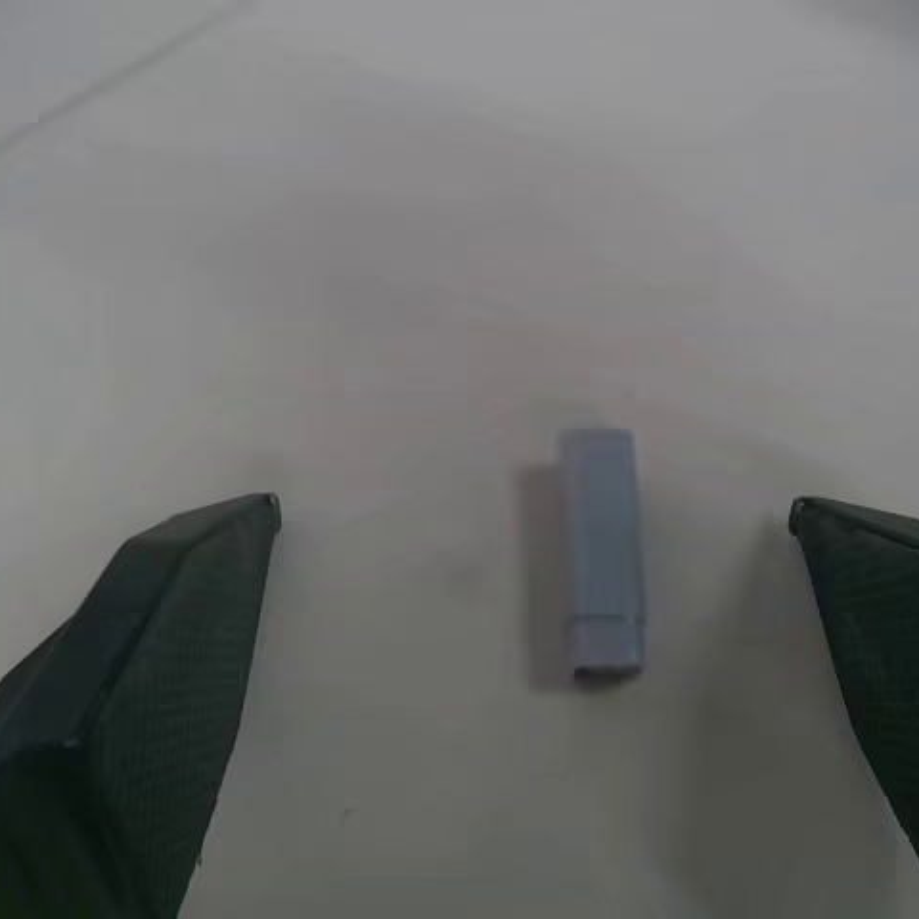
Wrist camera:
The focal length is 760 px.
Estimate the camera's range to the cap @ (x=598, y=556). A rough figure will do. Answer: About 10 cm.
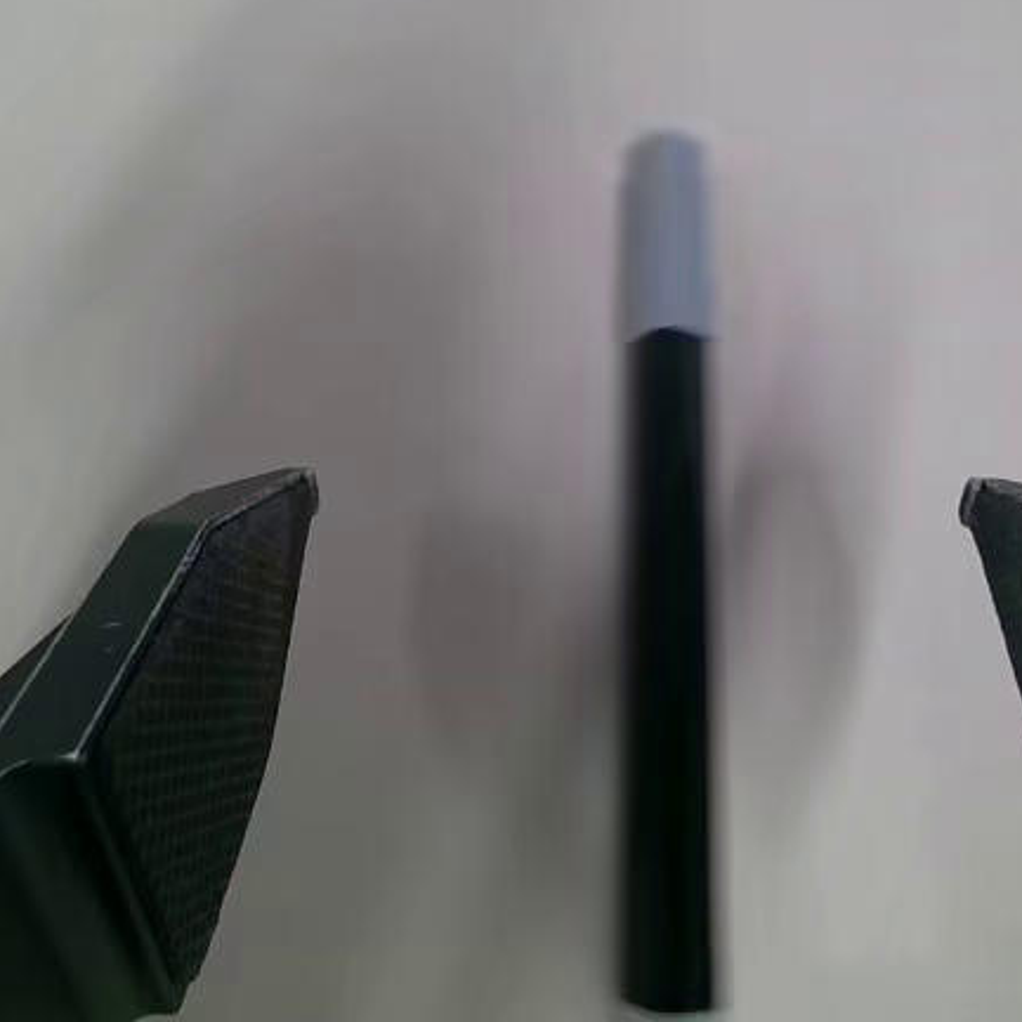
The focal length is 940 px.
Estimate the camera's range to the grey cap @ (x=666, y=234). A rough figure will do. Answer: About 15 cm.
